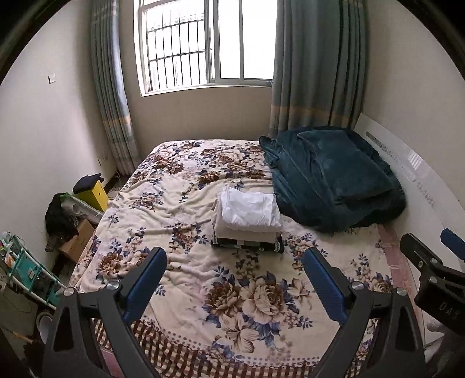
Query: Would the white garment at 254,211 make it through a 0.13 m-wide passage? (Y/N)
Result: N
Query: distance from camera to the white garment at 254,211? Round it.
Result: 0.73 m
Query: Need the closer of the floral blanket at 225,313 and the dark green garment at 318,190 to the camera.
Result: The floral blanket
